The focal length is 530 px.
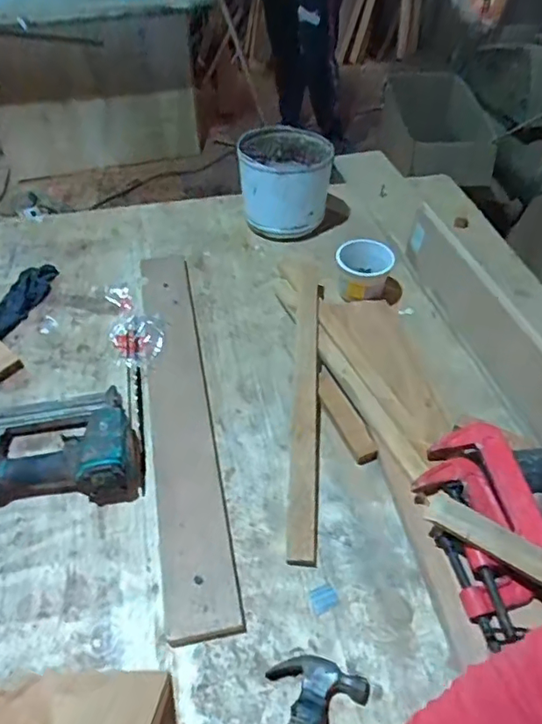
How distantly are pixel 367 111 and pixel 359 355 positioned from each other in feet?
7.184

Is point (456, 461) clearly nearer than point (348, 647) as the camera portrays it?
No

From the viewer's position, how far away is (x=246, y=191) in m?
1.000

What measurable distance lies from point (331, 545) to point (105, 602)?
0.266 metres

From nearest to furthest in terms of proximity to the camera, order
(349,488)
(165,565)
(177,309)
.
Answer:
(165,565) → (349,488) → (177,309)

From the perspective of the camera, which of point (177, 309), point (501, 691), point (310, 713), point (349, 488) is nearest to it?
point (501, 691)

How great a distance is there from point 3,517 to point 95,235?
0.594m

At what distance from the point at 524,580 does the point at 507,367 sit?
402 mm

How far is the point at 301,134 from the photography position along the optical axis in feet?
3.235

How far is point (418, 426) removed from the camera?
2.352ft

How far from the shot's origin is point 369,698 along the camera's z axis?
1.737 ft

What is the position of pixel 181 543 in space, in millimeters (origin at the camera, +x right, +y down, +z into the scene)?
(-106, 215, 632)

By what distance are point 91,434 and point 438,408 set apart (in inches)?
18.92

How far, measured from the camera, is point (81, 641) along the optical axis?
57.0 centimetres

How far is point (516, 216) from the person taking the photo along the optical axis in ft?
7.235

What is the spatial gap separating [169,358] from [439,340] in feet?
1.402

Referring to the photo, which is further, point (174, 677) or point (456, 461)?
point (456, 461)

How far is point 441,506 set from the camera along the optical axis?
1.945ft

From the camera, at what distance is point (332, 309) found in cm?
88.0

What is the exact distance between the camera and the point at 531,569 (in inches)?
21.42

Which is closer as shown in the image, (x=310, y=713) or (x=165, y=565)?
(x=310, y=713)

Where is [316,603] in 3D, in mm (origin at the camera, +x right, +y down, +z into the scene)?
(50, 268, 594)

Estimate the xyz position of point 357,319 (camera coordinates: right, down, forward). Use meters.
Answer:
(0.139, -0.068, 0.861)
